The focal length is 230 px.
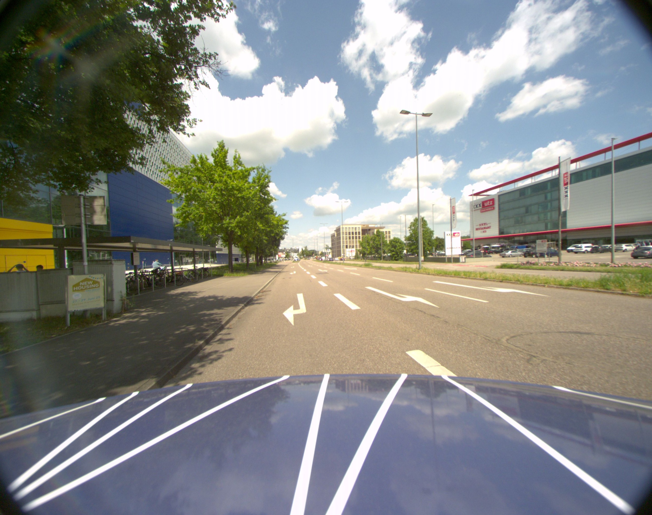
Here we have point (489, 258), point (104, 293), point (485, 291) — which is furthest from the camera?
point (489, 258)

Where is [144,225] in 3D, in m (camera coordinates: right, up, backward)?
(-29.01, 5.47, -36.27)

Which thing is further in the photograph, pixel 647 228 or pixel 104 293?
pixel 647 228

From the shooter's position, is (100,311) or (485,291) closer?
(100,311)

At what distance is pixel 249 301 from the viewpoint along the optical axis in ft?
30.3

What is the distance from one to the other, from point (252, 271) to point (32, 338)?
26150 millimetres

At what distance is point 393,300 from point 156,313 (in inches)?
313

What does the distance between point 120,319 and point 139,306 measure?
92.1 inches

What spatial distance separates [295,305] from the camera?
832 cm

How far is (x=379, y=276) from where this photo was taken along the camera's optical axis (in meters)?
16.5

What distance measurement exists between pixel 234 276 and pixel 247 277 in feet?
6.28

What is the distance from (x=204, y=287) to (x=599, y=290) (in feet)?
58.5

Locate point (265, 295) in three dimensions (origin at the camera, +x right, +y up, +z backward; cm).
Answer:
(-309, -175, -1139)

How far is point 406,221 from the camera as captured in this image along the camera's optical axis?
183 feet

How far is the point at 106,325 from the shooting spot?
600cm

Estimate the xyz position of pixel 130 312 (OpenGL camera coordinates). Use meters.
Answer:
(-6.35, -1.69, -7.40)

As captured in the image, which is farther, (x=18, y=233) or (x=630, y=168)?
(x=630, y=168)

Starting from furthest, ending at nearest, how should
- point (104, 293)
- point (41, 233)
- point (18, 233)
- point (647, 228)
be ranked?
point (647, 228)
point (41, 233)
point (18, 233)
point (104, 293)

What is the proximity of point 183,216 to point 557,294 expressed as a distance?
99.0 feet

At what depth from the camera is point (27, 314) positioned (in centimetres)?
626

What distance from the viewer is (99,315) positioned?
21.5 ft

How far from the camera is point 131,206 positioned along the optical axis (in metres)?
33.4

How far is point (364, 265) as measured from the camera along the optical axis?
30126 mm
